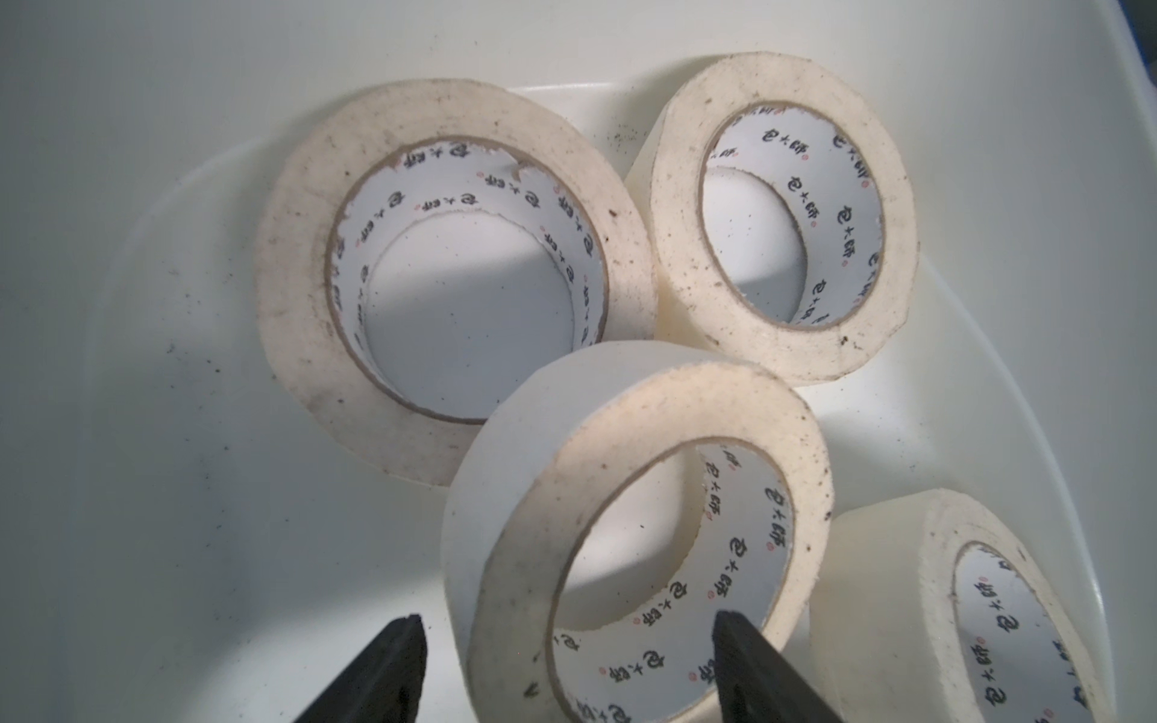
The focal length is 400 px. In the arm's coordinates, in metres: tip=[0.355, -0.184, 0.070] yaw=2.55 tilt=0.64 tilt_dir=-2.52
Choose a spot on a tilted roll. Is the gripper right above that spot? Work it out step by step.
Tilted roll: at (625, 438)
Where the gripper would land: (536, 544)
Offset right in the picture ≈ 0.007 m
Offset up in the picture ≈ 0.037 m
Picture right, in the arm's axes = (cos(yaw), sin(yaw)) = (cos(2.55), sin(2.55)) = (-0.830, 0.558)
Picture up, in the arm's axes = (-sin(yaw), cos(yaw)) = (-0.558, -0.830)
Move = offset right × picture right + offset up × picture up = 0.007 × (-0.830, 0.558) + 0.037 × (-0.558, -0.830) = (-0.026, -0.027) m
New position = tip + move = (0.355, -0.184) + (-0.026, -0.027) = (0.329, -0.211) m
Distance to move = √((-0.026)² + (-0.027)²) = 0.037 m
Lined up (within 0.02 m)? 0.037 ≥ 0.02, so no
